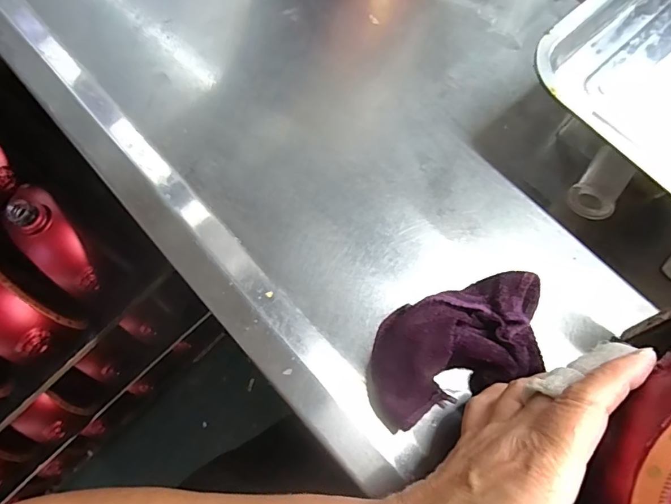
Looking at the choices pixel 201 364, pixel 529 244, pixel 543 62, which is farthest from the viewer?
pixel 201 364

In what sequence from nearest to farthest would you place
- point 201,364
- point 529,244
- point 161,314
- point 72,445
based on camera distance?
1. point 529,244
2. point 161,314
3. point 72,445
4. point 201,364

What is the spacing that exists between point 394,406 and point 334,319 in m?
0.07

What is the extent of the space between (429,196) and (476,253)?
0.05m

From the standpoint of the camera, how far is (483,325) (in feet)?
0.91

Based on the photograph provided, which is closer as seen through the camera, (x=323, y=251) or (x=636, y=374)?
(x=636, y=374)

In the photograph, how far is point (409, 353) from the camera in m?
0.27

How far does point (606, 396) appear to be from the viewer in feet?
0.63

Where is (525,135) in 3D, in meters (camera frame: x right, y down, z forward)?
(0.152, -0.093, 0.359)

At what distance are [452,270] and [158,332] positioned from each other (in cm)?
45.4

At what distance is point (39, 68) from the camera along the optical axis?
13.81 inches

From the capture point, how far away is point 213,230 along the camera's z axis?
0.32m

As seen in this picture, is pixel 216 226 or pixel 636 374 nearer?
pixel 636 374

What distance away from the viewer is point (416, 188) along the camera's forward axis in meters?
0.34

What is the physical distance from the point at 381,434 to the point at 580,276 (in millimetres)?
178

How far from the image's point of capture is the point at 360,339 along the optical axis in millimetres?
297

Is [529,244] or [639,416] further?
[529,244]

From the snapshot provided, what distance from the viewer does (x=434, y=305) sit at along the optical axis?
0.28 meters

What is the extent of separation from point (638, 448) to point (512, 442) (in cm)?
4.8

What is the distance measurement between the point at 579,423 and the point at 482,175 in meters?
0.20

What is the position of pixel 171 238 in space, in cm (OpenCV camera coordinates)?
(-11.4, -1.0, 31.2)

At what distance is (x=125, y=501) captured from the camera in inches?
9.28

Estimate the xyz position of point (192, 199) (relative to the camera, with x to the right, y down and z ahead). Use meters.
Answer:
(-0.103, -0.038, 0.324)
